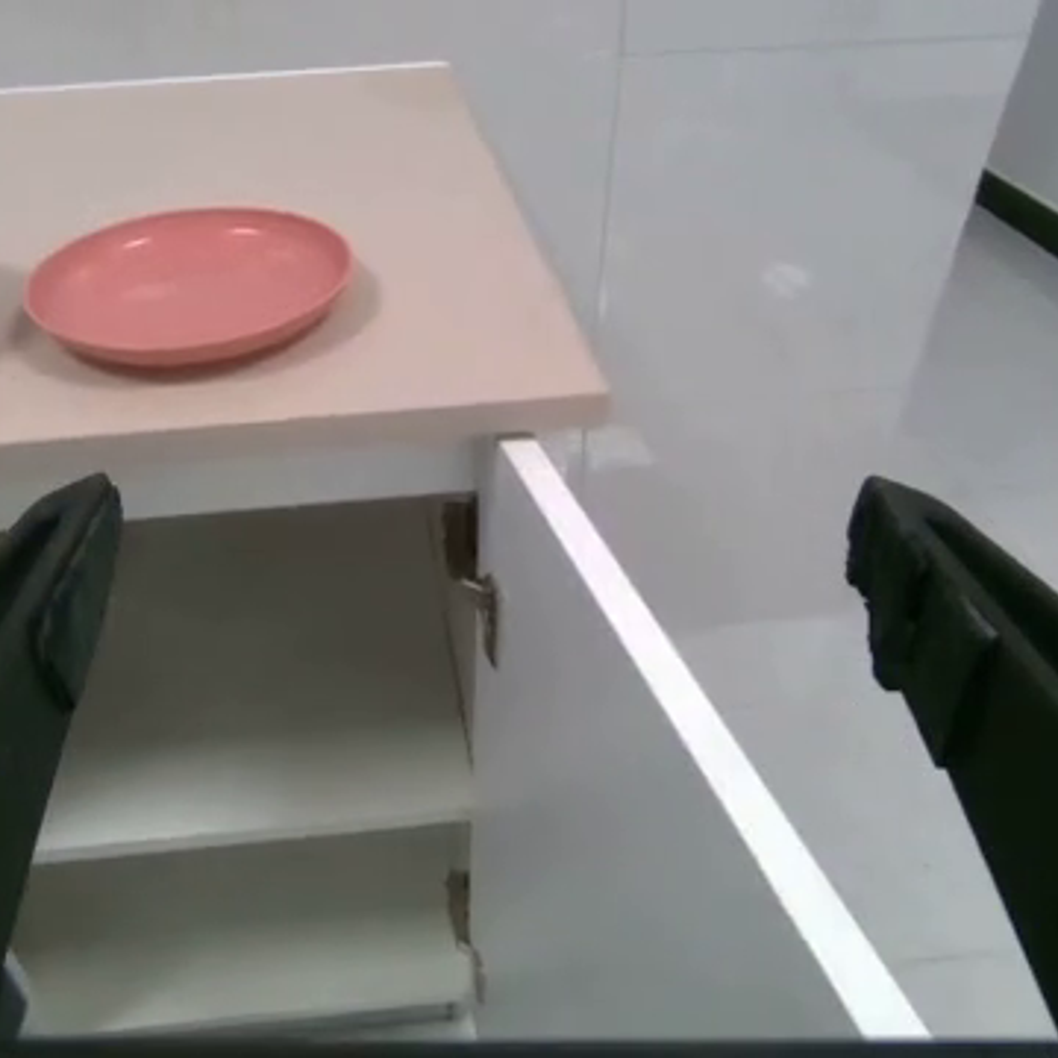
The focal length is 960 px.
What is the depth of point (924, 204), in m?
1.044
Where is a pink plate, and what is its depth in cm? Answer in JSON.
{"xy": [183, 289], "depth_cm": 52.7}
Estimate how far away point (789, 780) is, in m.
1.119
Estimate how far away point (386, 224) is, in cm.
58.4
